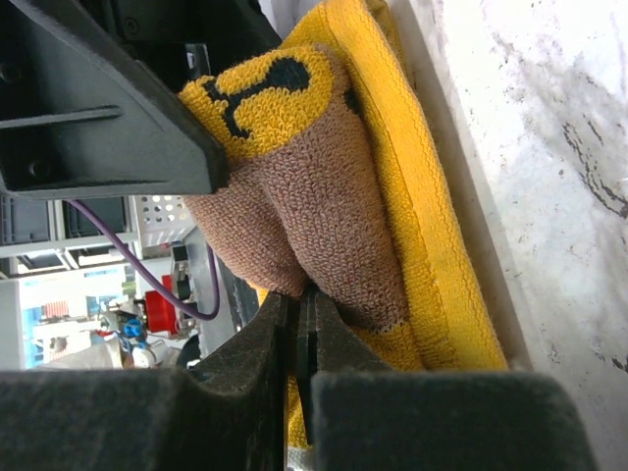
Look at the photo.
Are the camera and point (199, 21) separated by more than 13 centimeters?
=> Yep
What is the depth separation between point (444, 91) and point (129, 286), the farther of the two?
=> 222.5 centimeters
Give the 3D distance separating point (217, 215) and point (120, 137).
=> 3.5 centimeters
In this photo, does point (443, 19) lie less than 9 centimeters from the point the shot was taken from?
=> Nope
